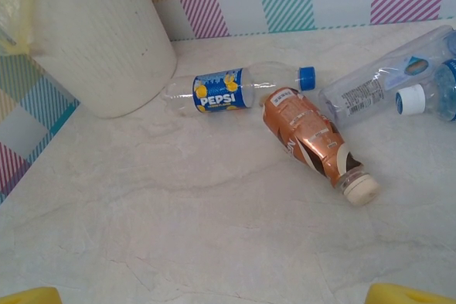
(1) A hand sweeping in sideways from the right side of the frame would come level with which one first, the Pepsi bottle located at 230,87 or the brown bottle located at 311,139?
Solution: the brown bottle
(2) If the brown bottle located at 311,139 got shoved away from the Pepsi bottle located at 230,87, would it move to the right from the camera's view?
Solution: yes
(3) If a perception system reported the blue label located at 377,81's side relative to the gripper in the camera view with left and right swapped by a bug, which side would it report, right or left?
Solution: left
